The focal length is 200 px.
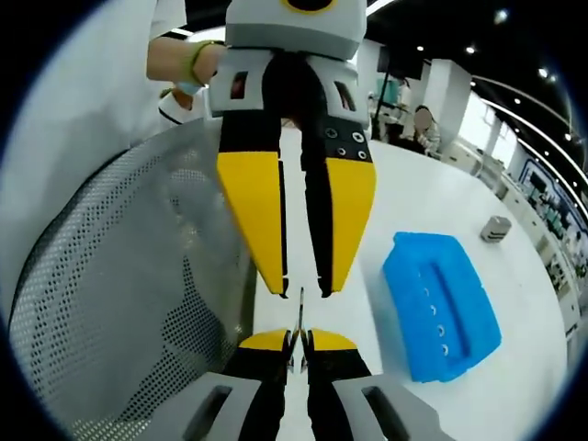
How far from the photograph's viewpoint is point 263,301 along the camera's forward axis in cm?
18.4

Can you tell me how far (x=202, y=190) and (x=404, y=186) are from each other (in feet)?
1.410

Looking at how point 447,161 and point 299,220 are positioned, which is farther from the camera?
point 447,161

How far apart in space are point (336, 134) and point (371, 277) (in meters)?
0.190

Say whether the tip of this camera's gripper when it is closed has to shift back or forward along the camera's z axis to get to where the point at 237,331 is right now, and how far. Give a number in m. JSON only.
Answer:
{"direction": "forward", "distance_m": 0.052}

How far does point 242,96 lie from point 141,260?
0.443ft

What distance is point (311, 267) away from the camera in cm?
21.9

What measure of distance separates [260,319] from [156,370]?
110 mm

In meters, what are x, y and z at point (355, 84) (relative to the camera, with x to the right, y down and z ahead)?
(0.030, -0.077, 0.075)

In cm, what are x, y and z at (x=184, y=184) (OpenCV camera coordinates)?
(-10.9, -4.9, 16.2)

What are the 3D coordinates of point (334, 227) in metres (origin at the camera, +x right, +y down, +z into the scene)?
(0.012, -0.002, 0.062)

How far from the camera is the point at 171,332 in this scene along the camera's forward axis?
11.8 cm

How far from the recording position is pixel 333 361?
68 mm

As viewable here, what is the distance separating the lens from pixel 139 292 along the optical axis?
0.106 meters

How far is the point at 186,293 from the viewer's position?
0.144 metres

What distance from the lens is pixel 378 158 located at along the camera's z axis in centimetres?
51.1

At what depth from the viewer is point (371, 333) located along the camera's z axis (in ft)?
0.550

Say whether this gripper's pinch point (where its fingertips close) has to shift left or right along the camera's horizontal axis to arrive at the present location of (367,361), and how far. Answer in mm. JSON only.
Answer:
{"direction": "right", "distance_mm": 62}

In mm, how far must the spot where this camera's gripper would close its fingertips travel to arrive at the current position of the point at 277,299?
67

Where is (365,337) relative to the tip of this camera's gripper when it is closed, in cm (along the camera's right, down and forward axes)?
(6.4, 3.9, 3.8)

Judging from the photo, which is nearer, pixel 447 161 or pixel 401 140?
pixel 401 140

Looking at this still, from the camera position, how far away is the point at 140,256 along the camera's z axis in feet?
0.375

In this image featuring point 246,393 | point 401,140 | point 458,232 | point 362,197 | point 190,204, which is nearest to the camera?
point 246,393

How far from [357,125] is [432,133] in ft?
8.045

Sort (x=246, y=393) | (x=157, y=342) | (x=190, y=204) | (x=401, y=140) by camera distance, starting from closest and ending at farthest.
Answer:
(x=246, y=393), (x=157, y=342), (x=190, y=204), (x=401, y=140)

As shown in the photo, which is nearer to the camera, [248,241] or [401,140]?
[248,241]

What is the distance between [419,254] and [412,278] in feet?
0.249
